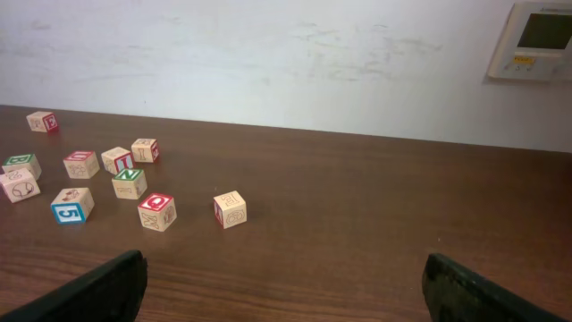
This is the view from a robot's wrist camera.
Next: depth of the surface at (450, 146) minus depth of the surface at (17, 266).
roughly 31 cm
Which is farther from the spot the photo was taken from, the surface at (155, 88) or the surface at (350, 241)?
the surface at (155, 88)
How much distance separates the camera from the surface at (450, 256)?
roughly 33 cm
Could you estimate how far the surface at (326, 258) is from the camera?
roughly 32 cm
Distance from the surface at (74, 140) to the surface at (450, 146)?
roughly 74 cm
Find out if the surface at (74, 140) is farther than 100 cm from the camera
no
